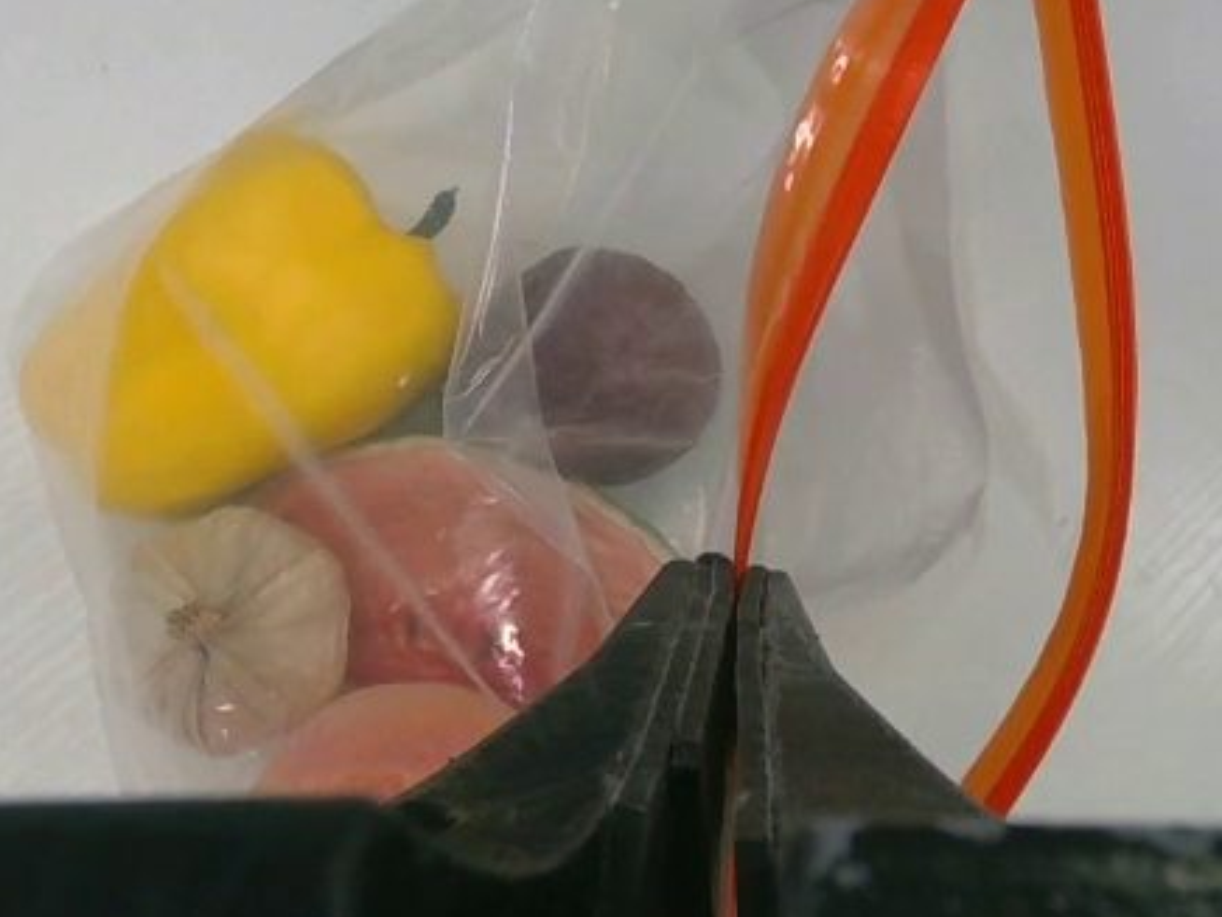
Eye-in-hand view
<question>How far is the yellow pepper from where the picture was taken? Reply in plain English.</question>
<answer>Close to 0.271 metres.</answer>
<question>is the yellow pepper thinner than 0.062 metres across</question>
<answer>No.</answer>
